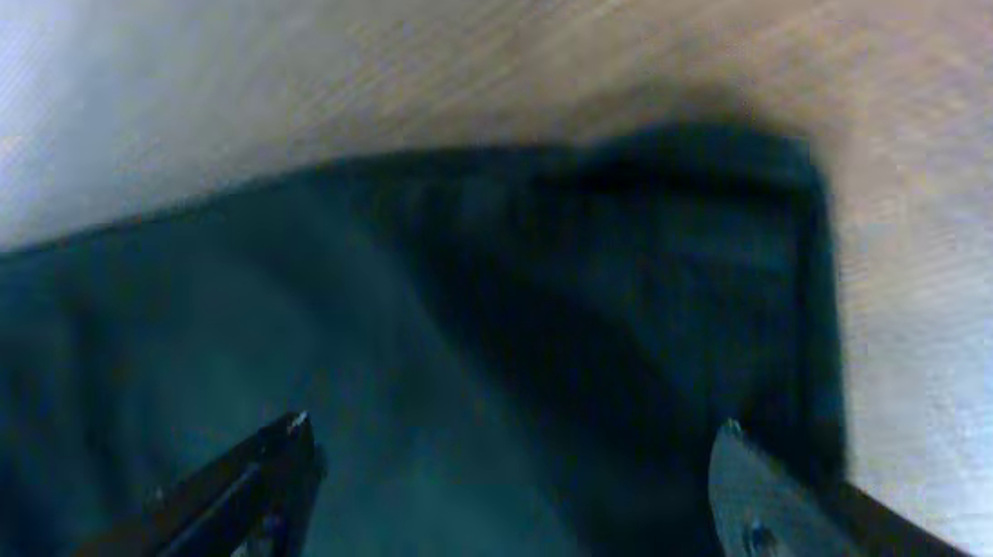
fingertip line-up move for the navy garment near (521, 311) (centimetres; positive means right and down)	(0.2, -0.7)
